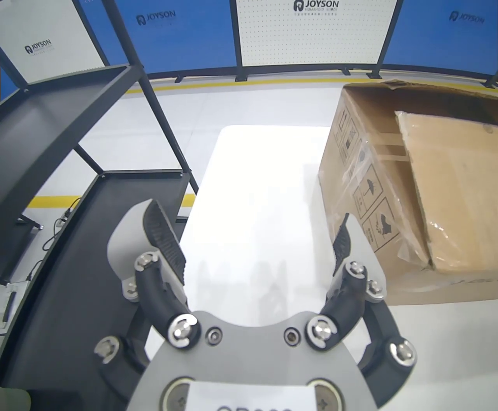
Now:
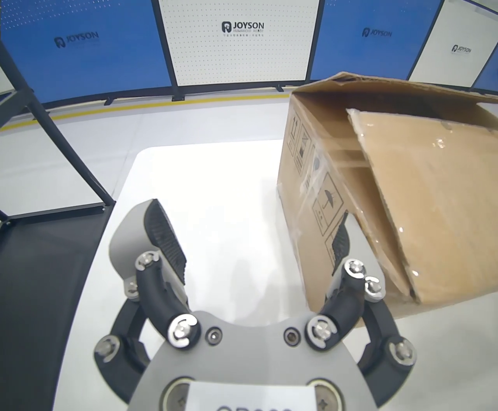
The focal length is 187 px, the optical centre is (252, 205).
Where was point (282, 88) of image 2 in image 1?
[349, 72]
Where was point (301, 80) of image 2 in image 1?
[372, 63]
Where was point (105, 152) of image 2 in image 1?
[173, 126]
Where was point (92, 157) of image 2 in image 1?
hidden
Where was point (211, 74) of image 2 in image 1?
[276, 54]
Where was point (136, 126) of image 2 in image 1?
[201, 104]
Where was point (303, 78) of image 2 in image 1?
[375, 61]
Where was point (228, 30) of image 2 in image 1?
[300, 9]
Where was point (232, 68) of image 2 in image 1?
[299, 48]
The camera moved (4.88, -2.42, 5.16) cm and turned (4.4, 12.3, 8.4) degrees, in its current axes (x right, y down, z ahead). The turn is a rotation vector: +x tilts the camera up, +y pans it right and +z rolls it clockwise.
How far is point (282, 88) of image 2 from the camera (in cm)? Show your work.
Match in image 1: (349, 72)
Lens distortion: too large to triangulate
Depth ≈ 217.4 cm
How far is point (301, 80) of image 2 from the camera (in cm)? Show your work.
Match in image 1: (372, 63)
Lens distortion: too large to triangulate
Depth ≈ 210.4 cm
